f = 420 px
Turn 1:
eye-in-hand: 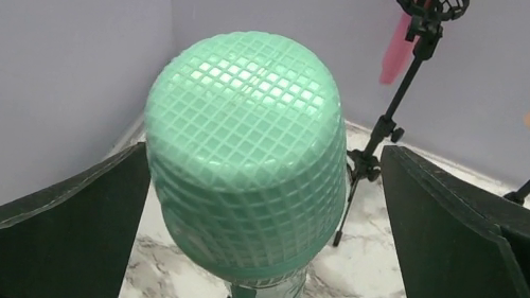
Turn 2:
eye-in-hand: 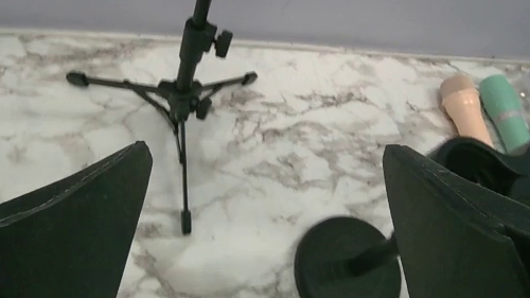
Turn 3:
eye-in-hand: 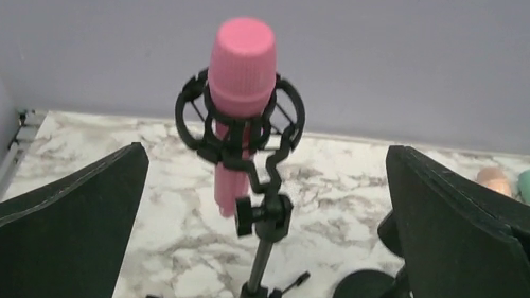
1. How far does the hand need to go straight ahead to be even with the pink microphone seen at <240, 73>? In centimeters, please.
9.7
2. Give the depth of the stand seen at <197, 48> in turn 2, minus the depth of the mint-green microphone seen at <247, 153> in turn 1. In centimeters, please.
25.2
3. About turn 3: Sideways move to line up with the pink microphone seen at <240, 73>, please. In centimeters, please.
left by 2.2
